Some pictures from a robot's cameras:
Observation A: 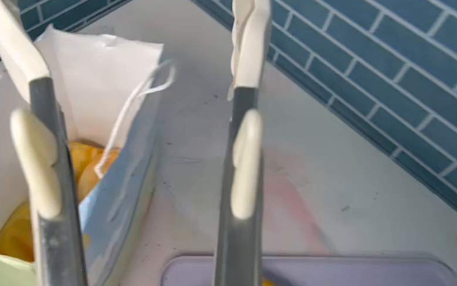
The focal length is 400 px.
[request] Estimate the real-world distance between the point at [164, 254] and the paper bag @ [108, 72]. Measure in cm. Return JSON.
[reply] {"value_cm": 25.8}
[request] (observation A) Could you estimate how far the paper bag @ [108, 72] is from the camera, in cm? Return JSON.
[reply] {"value_cm": 37.2}
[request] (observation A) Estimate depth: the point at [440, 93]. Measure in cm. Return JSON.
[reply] {"value_cm": 58.9}
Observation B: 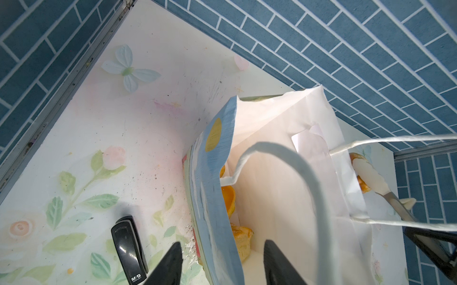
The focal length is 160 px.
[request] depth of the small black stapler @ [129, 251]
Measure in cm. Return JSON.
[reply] {"value_cm": 26.8}
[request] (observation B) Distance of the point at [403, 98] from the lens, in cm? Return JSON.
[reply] {"value_cm": 51.8}
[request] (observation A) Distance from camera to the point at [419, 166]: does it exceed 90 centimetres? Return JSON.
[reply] {"value": false}
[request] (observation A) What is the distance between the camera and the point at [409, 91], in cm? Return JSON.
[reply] {"value_cm": 61.9}
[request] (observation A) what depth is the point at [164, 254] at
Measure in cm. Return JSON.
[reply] {"value_cm": 52.6}
